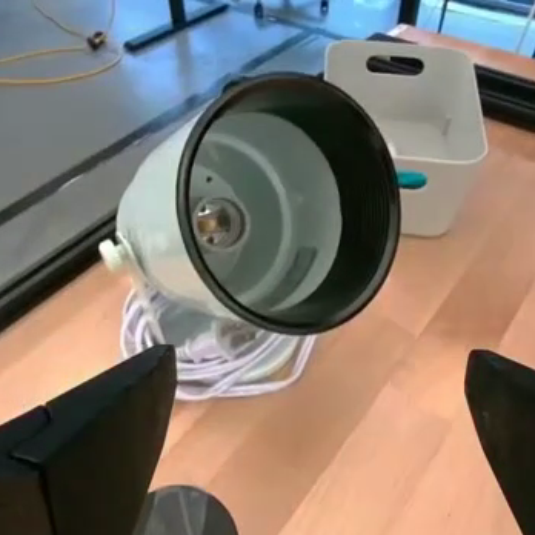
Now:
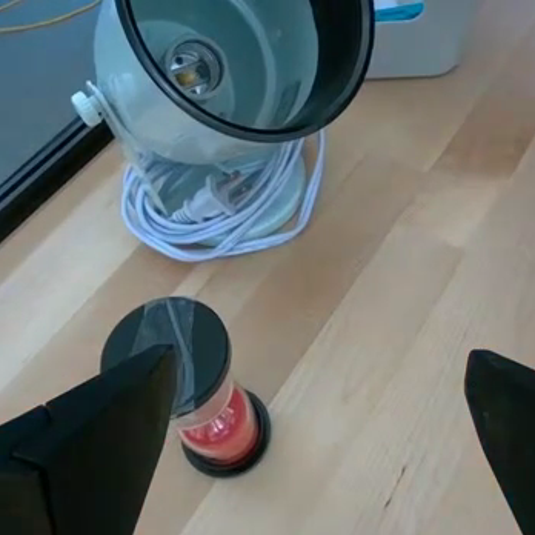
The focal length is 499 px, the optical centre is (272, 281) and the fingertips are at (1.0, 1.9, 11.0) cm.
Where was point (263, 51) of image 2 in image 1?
[282, 210]
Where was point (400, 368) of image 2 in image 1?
out of view
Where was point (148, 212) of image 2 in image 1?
[146, 343]
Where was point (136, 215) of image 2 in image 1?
[134, 345]
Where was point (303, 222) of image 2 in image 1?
[298, 371]
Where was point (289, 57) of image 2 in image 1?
[308, 225]
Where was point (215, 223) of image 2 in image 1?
[213, 365]
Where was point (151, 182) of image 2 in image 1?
[154, 311]
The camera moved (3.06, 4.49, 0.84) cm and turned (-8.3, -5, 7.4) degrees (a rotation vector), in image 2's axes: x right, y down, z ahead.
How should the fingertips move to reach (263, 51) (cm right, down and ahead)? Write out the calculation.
Match in image 1: (282, 210)
Lens distortion: small
Without the rotation = (282, 210) rotated by (8.3, 5, -7.4) degrees = (312, 130)
Shift in y = 130 - 51 = 79 px
Pixels from centre = 130 - 281 = -151 px
Depth = (focal length · move down - pixels from centre · move ahead) / shift = (499 · 4.49 - (-151) · 0.84) / 79 = (2240.51 - (-126.84)) / 79 = 2367.35 / 79 = 30.0 cm
Right of the camera = (x - centre x) · depth / focal length = (263 - 272) · 30.0 / 499 = -0.5 cm
Down from the camera = (y - centre y) · depth / focal length = (51 - 281) · 30.0 / 499 = -13.8 cm
From the fingertips = (right, down, depth) - fingertips = (-0.5, -13.8, 30.0) - (1.0, 1.9, 11.0) = (-1.5, -15.7, 19.0) cm
Between the fingers? no
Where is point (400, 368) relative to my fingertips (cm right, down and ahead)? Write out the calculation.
Match in image 1: out of view, so can't triangulate
Depth by eye ≈ 26.4 cm
Right of the camera = (x - centre x) · depth / focal length = (400 - 272) · 26.4 / 499 = 6.8 cm
Down from the camera = (y - centre y) · depth / focal length = (368 - 281) · 26.4 / 499 = 4.6 cm
From the fingertips = (right, down, depth) - fingertips = (6.8, 4.6, 26.4) - (1.0, 1.9, 11.0) = (5.8, 2.7, 15.4) cm
Between the fingers? no
